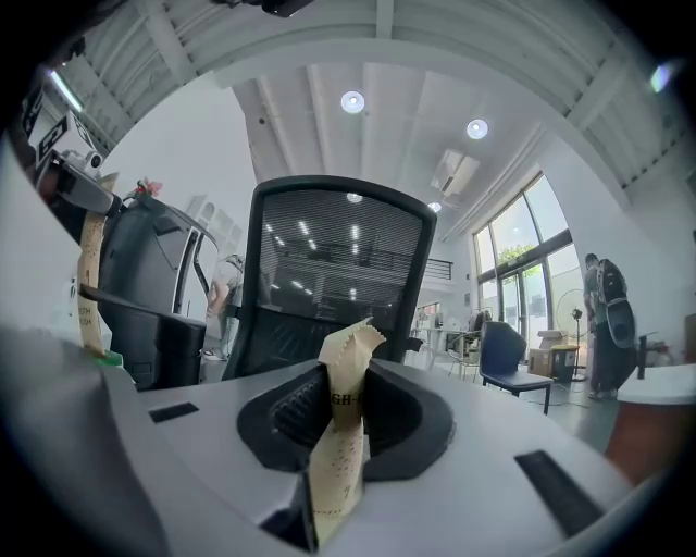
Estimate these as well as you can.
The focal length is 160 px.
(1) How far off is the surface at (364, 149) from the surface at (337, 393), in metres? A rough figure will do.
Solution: Around 6.05 metres, point to point.
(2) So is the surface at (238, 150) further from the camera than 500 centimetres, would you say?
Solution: Nope
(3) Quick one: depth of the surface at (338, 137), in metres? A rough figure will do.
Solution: Looks like 4.20 metres.
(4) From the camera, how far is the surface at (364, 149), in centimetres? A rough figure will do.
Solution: Roughly 445 centimetres from the viewpoint.
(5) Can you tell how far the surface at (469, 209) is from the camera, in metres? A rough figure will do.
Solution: It's 4.49 metres away.
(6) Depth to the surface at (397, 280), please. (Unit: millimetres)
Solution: About 401 millimetres from the camera.
